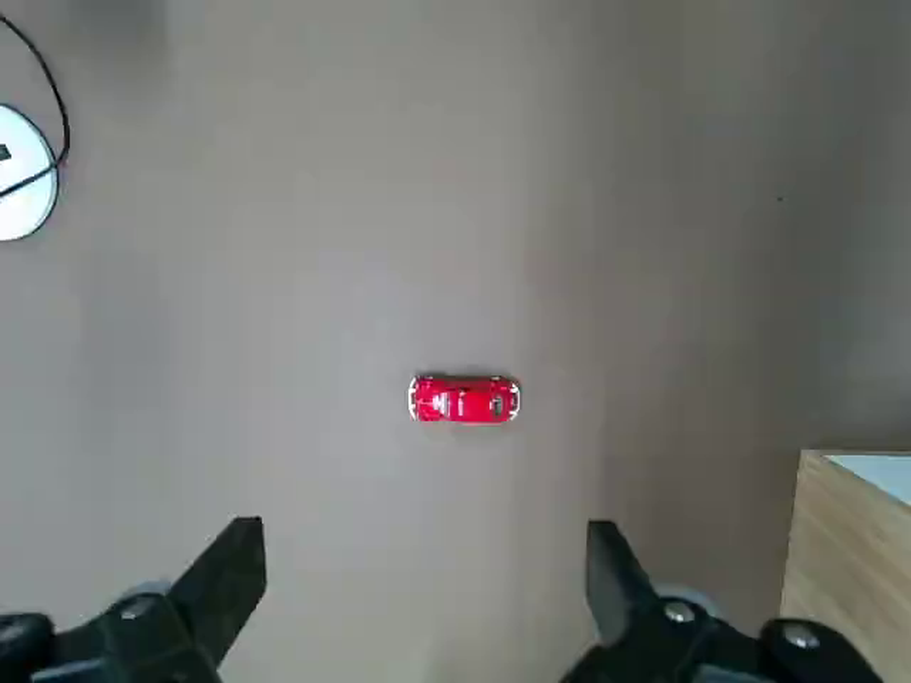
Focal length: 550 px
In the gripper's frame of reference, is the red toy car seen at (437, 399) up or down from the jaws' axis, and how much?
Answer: Down: 2.1 inches
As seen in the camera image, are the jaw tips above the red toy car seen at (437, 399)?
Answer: No
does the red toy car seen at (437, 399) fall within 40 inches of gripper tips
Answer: Yes
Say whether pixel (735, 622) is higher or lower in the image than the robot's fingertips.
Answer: Lower
